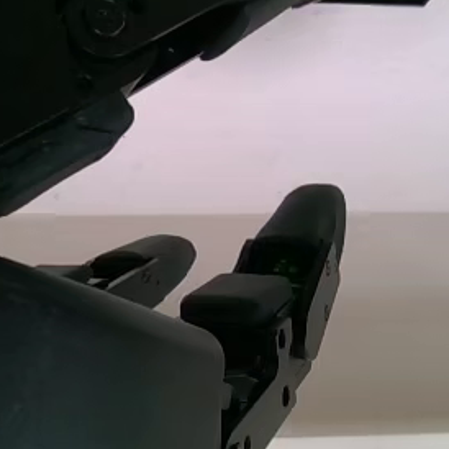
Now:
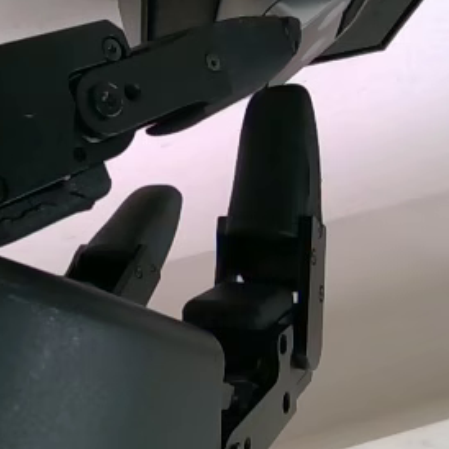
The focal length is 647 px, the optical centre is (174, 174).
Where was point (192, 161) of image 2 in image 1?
[212, 100]
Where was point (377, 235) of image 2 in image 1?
[379, 236]
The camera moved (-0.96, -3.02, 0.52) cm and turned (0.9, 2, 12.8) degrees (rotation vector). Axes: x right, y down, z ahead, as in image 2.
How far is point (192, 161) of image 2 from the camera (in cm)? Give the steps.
Same point in image 1: (212, 100)
Lens distortion: small
Without the rotation = (212, 100) rotated by (-0.9, -2, -12.8) degrees = (173, 106)
Disparity in y = 106 − 161 = -55 px
Pixels from centre = 106 − 174 = -68 px
Depth = (focal length × move down − pixels from centre × move ahead) / disparity = (647 × (-3.02) − (-68) × 0.52) / (-55) = (-1953.94 − (-35.36)) / (-55) = -1918.58 / (-55) = 34.9 cm
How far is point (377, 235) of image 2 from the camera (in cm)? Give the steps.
Same point in image 1: (379, 236)
Lens distortion: small
Without the rotation = (379, 236) rotated by (-0.9, -2, -12.8) degrees = (364, 201)
Disparity in y = 201 − 235 = -34 px
Pixels from centre = 201 − 174 = 27 px
Depth = (focal length × move down − pixels from centre × move ahead) / disparity = (647 × (-3.02) − 27 × 0.52) / (-34) = (-1953.94 − 14.04) / (-34) = -1967.98 / (-34) = 57.9 cm
